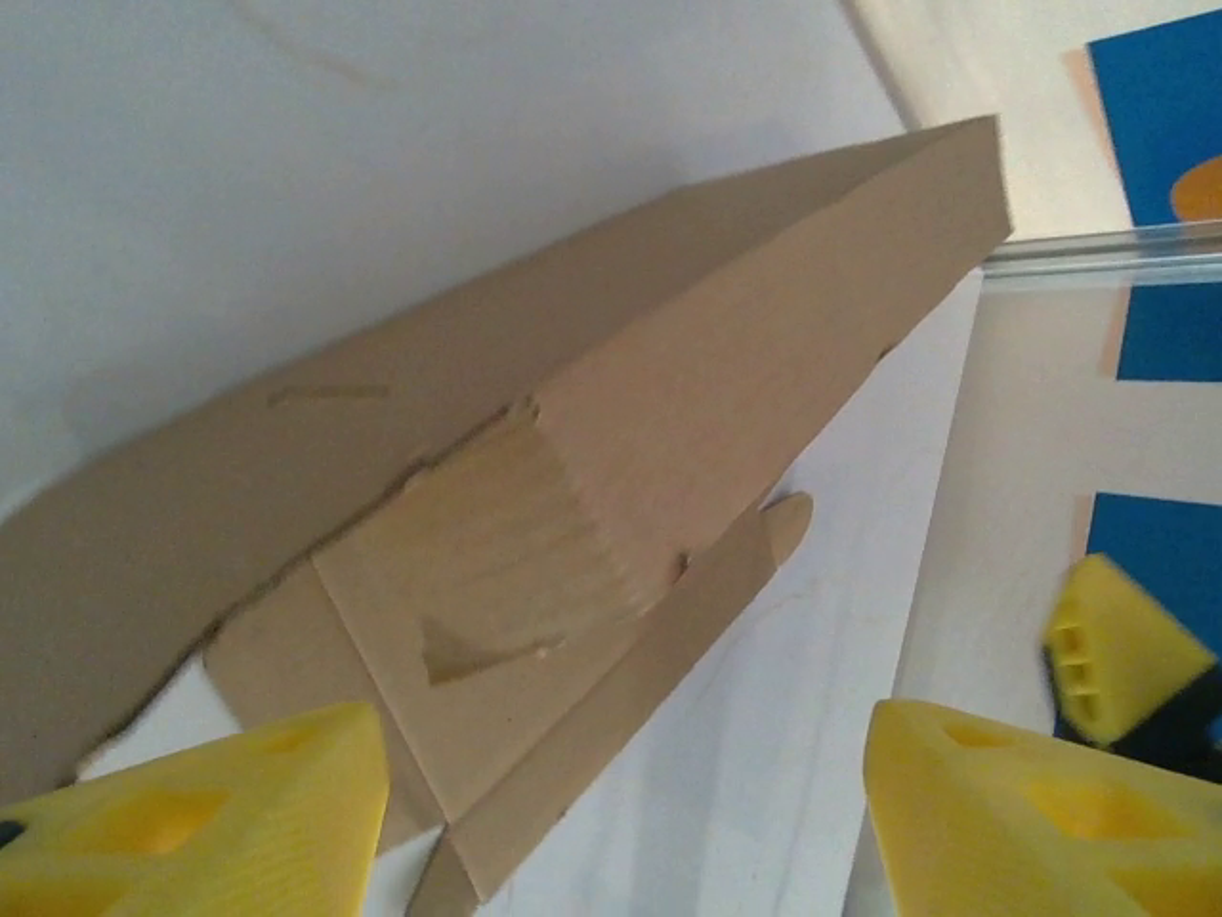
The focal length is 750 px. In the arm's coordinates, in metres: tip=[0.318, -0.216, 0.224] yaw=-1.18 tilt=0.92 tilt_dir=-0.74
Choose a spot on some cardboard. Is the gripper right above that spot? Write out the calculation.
Cardboard: at (472, 520)
Spot straight below the gripper: (113, 533)
Gap right in the image ≈ 0.027 m
Gap up in the image ≈ 0.016 m
Image right, in the arm's axes = (cos(yaw), sin(yaw)) = (cos(-1.18), sin(-1.18)) = (0.381, -0.925)
Image up, in the arm's axes = (-sin(yaw), cos(yaw)) = (0.925, 0.381)
Move = gap right × image right + gap up × image up = 0.027 × (0.381, -0.925) + 0.016 × (0.925, 0.381) = (0.025, -0.019) m
New position = tip + move = (0.318, -0.216) + (0.025, -0.019) = (0.343, -0.235) m
Distance to move = √(0.025² + (-0.019)²) = 0.031 m
Lined up (within 0.02 m)? 0.031 ≥ 0.02, so no
